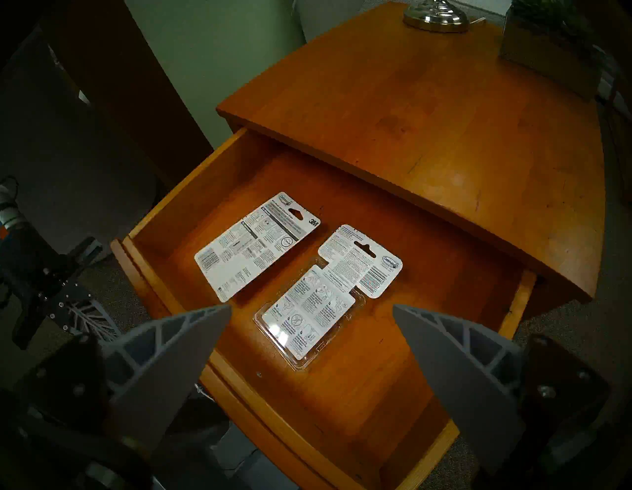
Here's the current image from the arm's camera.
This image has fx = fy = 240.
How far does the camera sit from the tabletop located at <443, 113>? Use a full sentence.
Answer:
The z-distance from the camera to the tabletop located at <443, 113> is 11.2 inches.
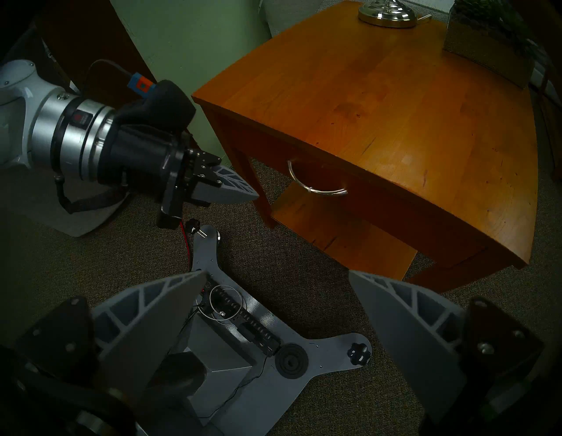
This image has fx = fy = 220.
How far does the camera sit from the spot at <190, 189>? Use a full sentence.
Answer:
The z-distance from the camera to the spot at <190, 189> is 8.4 inches.
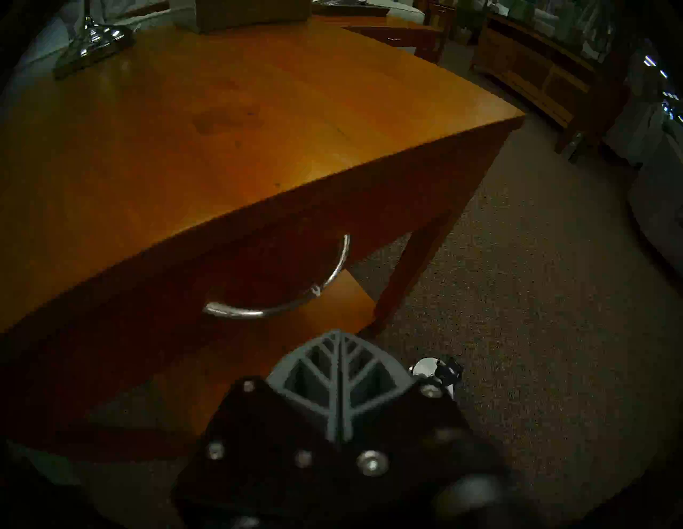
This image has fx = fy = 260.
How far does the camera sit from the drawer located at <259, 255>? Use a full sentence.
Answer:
The z-distance from the camera to the drawer located at <259, 255> is 5.8 inches.
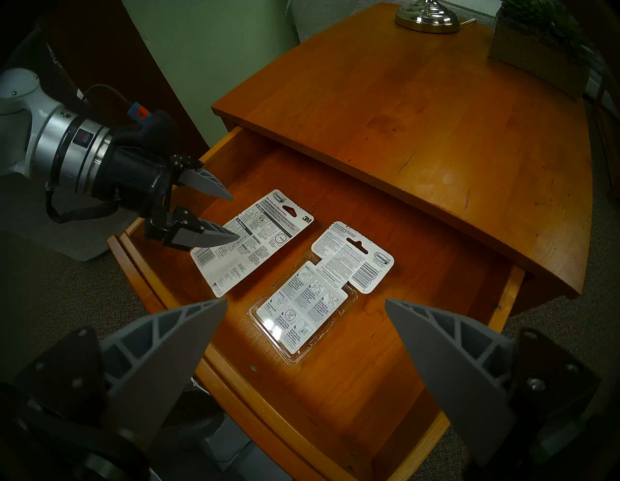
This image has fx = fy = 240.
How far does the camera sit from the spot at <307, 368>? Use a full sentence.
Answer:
The z-distance from the camera to the spot at <307, 368> is 10.7 inches.
